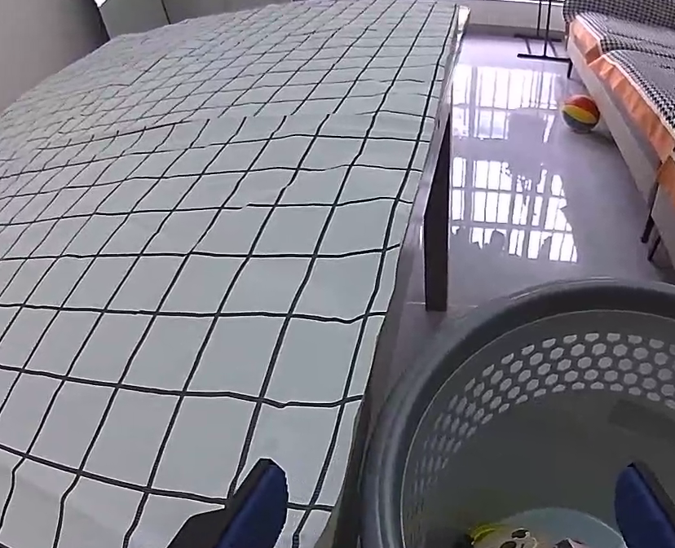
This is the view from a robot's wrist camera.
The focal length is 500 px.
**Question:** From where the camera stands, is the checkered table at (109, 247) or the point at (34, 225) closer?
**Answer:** The checkered table at (109, 247).

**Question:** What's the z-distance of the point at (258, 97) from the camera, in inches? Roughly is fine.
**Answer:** 19 in.

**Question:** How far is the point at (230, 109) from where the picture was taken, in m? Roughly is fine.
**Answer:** 0.47 m.

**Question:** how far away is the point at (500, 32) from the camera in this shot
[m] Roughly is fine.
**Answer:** 3.33 m.

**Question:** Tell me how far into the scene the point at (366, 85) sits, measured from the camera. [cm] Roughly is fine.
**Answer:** 47 cm.

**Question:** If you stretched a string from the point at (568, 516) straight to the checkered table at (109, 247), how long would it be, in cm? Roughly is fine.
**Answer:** 43 cm.

